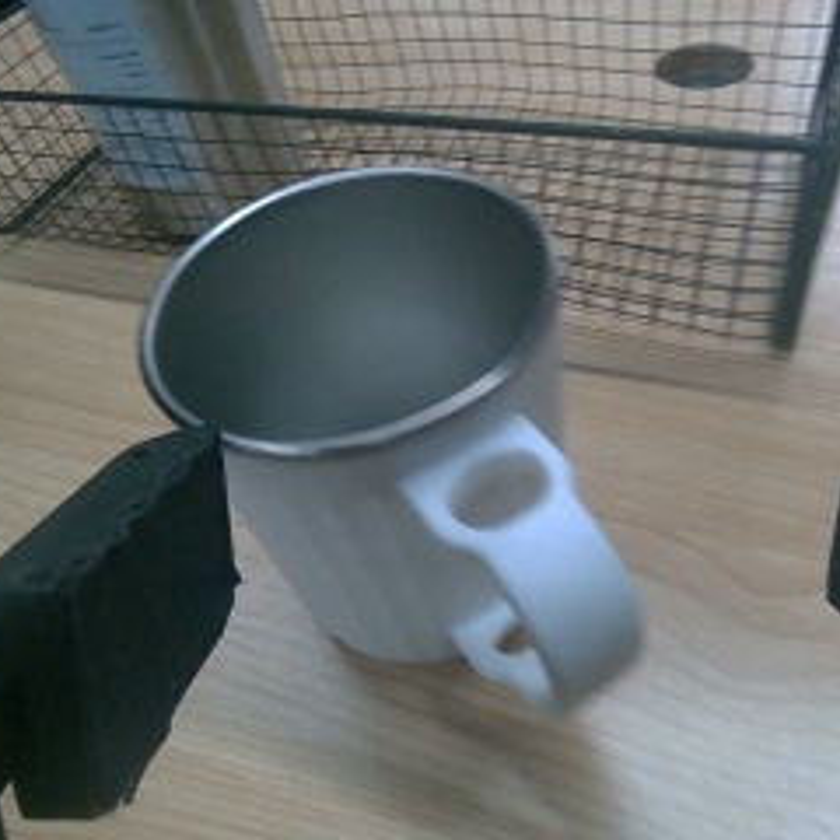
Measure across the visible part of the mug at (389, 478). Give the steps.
True size ≈ 12.4 cm
Edge pixels: (316, 176), (433, 659)
Size in pixels = sqrt((433 - 316)^2 + (659 - 176)^2) = 497 px
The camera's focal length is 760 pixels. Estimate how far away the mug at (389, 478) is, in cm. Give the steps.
Distance from the camera = focal length * true size / size in pixels = 760 * 12.4 / 497 = 19.0 cm
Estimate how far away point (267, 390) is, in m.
0.20
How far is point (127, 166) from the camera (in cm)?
33.2
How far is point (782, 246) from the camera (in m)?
0.29
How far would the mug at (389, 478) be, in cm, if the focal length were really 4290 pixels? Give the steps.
Distance from the camera = focal length * true size / size in pixels = 4290 * 12.4 / 497 = 107.0 cm
